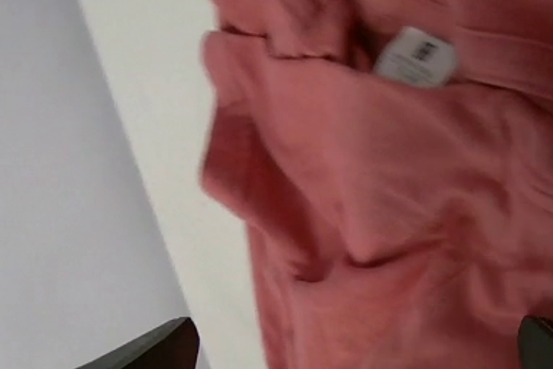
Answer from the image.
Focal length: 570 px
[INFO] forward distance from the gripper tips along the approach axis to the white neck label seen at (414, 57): 8 centimetres
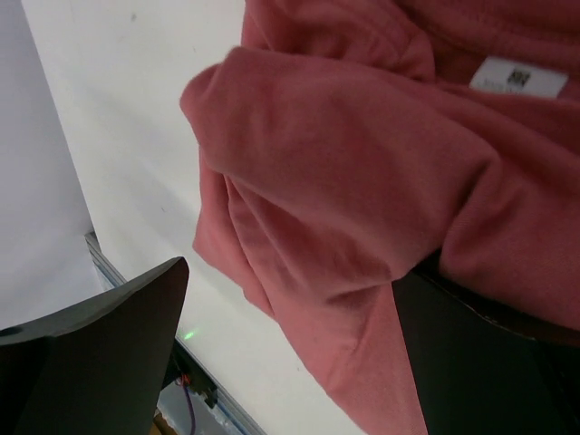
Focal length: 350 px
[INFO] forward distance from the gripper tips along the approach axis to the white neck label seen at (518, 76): 3 centimetres
